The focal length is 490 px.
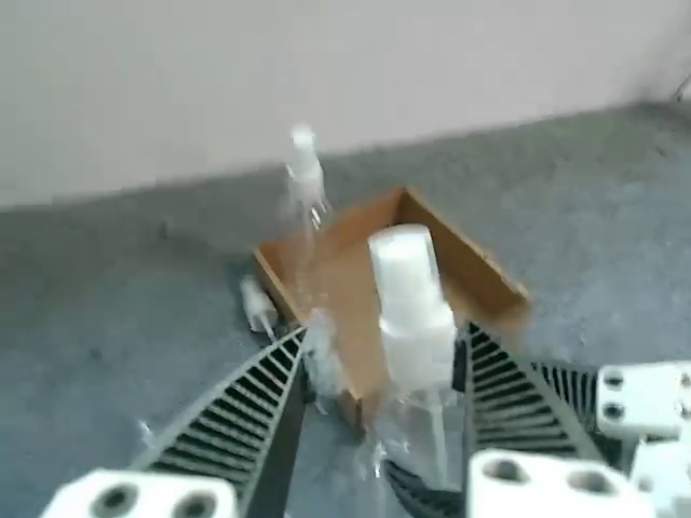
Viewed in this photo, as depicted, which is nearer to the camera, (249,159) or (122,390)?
(122,390)

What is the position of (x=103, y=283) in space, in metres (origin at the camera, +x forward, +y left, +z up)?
(0.400, 0.198, -0.020)

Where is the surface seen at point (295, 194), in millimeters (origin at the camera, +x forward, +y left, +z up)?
(324, 33, 42)

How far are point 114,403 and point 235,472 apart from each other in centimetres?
29.1

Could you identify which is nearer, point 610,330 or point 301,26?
point 610,330

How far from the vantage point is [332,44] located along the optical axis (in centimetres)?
46.5

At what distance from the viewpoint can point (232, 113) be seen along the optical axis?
48.1cm

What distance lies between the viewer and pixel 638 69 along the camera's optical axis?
607 mm

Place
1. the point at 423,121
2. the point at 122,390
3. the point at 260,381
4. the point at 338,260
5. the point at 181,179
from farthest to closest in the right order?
the point at 423,121 > the point at 181,179 > the point at 338,260 > the point at 122,390 > the point at 260,381

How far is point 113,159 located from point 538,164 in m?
0.425

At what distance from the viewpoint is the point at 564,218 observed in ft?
1.475

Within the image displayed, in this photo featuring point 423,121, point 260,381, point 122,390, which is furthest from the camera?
point 423,121

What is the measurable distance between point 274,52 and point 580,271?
333 millimetres

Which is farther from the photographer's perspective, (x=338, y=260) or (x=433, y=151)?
(x=433, y=151)

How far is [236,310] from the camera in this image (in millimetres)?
381

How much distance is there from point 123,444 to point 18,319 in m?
0.145

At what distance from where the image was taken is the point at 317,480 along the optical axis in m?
0.298

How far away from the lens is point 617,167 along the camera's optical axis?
0.499m

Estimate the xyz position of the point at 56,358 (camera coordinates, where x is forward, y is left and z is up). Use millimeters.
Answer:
(354, 209, -73)

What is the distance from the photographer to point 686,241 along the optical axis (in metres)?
0.430

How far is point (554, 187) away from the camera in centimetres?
47.9

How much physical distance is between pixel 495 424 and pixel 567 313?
1.066 feet

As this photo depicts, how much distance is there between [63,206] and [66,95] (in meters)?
0.103
